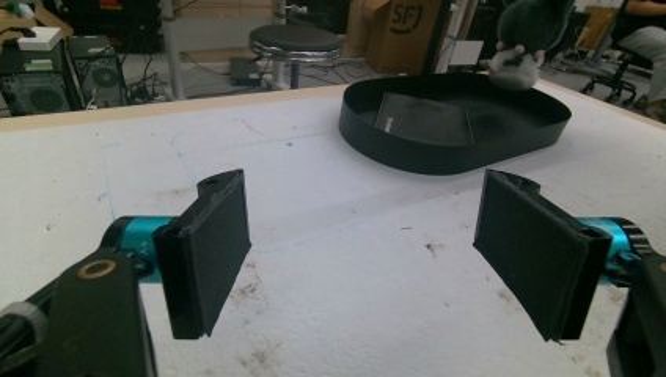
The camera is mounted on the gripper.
Between the tray at (424, 154) and the surface at (525, 212), the distance is 0.210 meters.
The camera's distance to the surface at (77, 82) comes out to 1.276 meters.
The distance between the lens and the tray at (424, 154) is 0.288 meters.
The estimated distance from the surface at (333, 76) to the surface at (77, 82) is 1.614 meters.
